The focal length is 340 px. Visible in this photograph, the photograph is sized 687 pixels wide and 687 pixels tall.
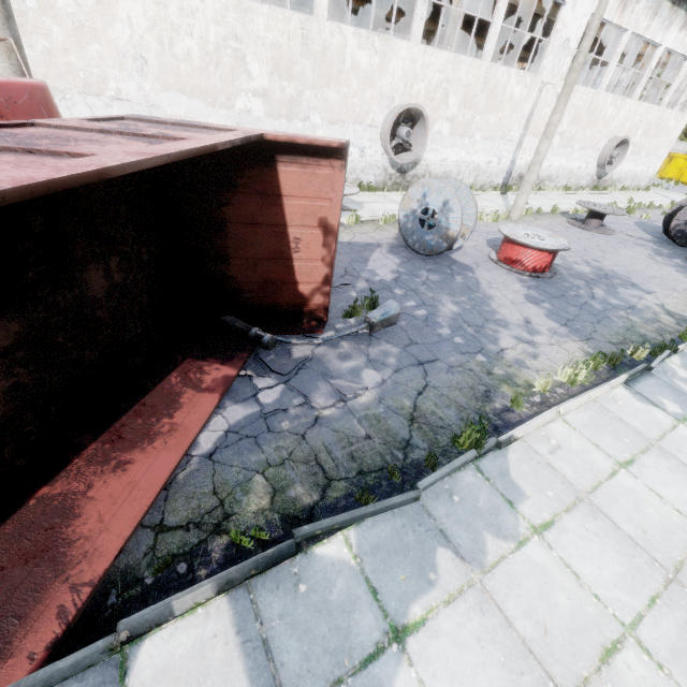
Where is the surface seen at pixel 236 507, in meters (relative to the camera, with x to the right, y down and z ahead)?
(-1.15, 1.76, 3.69)

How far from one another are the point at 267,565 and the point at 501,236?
13.3 meters

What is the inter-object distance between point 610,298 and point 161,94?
14481mm

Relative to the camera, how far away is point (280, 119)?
12477 mm

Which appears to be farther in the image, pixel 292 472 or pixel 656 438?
pixel 656 438

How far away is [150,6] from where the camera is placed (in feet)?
30.7

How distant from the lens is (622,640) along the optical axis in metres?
3.18

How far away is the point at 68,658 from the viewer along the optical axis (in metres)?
2.52

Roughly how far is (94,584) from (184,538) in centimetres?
73

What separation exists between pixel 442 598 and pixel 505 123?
2113cm

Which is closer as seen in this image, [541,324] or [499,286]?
[541,324]

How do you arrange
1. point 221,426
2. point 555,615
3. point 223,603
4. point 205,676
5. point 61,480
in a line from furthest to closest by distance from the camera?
point 221,426 > point 61,480 > point 555,615 > point 223,603 > point 205,676

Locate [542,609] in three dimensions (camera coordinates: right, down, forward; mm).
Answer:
(1904, 2541, 3285)

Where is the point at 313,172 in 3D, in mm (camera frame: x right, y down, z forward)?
(-423, -2453, 4922)

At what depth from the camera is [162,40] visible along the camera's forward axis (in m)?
9.84

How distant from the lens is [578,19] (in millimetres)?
16188

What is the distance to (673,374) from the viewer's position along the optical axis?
6910 mm

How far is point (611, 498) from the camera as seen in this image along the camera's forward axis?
14.4ft

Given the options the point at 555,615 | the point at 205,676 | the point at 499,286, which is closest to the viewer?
the point at 205,676

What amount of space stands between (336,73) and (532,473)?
14.3 meters

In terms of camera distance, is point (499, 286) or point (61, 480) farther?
point (499, 286)

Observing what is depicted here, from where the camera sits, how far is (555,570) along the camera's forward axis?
3586 mm

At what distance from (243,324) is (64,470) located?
3.05 m
